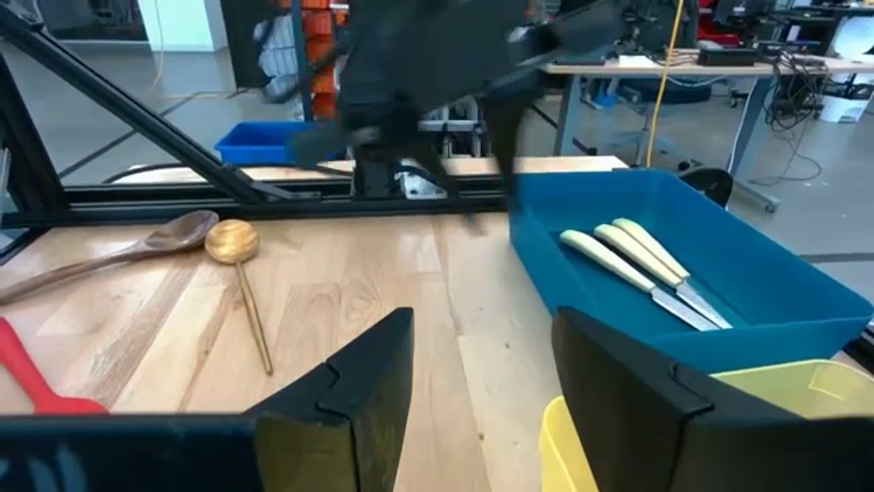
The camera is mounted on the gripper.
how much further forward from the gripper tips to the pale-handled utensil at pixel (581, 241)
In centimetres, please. approximately 32.0 cm
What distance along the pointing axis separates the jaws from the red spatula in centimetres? approximately 13.0 cm
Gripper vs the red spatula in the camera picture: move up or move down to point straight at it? down
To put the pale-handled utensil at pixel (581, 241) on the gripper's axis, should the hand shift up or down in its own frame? down
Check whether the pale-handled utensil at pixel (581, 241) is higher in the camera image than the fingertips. yes
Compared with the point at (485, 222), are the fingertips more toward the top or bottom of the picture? bottom
